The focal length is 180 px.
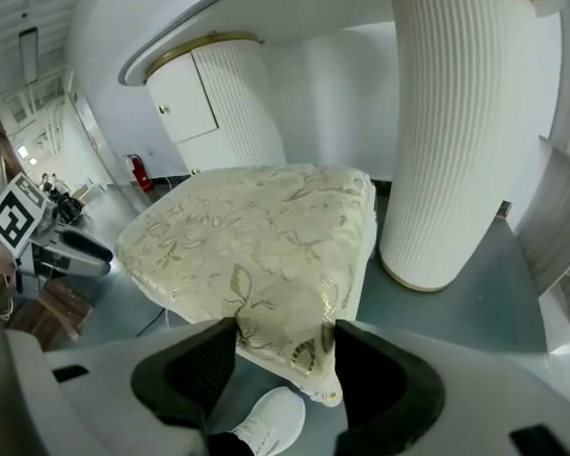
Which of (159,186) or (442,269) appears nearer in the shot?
(442,269)

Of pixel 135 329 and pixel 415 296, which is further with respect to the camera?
pixel 135 329

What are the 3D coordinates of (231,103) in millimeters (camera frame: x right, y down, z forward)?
(-146, -343, 429)

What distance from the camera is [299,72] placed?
2.024 feet

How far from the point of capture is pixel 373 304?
0.461 metres

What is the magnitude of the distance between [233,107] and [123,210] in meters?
2.131

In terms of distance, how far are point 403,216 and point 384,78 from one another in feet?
1.790

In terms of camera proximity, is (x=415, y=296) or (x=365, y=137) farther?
(x=365, y=137)

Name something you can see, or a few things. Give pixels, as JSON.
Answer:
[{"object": "ribbed column", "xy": [458, 126]}, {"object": "cushion", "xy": [253, 236]}]

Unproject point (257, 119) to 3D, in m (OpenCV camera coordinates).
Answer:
(-0.083, -0.333, 0.500)

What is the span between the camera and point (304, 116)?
2.458 feet

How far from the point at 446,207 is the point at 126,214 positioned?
2.378 metres

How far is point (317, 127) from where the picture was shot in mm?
761

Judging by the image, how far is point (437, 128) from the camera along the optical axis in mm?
231

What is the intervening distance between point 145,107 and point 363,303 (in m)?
1.900

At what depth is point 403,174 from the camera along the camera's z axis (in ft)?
1.180

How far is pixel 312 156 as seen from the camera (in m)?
0.870

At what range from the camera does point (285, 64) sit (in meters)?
0.609
